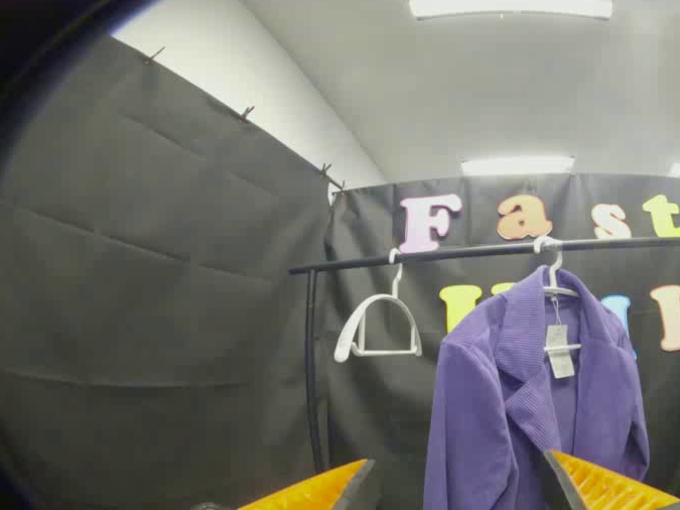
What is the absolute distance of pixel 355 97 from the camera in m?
2.392

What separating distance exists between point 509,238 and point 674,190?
36.09 inches

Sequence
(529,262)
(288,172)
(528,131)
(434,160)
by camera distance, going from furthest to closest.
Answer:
(434,160), (528,131), (288,172), (529,262)

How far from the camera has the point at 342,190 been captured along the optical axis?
5.652ft

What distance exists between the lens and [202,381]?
2.776ft

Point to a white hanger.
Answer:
(552, 285)

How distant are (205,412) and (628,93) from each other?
10.267 feet

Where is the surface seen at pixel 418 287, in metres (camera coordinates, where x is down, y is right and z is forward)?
(0.150, 0.316, 1.267)

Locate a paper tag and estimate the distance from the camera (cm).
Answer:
(559,358), 38.8 cm

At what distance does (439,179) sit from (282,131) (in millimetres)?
987

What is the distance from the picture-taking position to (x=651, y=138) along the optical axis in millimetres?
1621

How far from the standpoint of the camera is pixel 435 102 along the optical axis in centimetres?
229.0

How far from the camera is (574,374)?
14.67 inches

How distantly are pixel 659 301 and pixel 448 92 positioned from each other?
87.03 inches

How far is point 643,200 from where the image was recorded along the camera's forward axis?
95.4cm

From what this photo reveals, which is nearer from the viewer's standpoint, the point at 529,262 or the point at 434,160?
the point at 529,262

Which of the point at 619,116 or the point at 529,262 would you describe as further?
the point at 619,116

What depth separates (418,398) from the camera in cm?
97.5

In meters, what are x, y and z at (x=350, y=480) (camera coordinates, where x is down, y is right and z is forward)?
(0.106, -0.005, 0.106)
